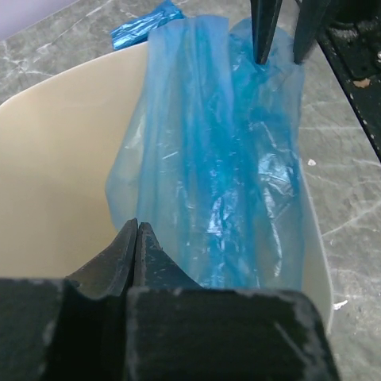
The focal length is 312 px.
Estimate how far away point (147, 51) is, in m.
0.191
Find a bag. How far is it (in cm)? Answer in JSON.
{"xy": [217, 158], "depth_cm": 15.8}
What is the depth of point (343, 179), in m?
0.389
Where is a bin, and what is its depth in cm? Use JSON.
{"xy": [42, 175], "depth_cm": 24.4}
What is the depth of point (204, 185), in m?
0.157
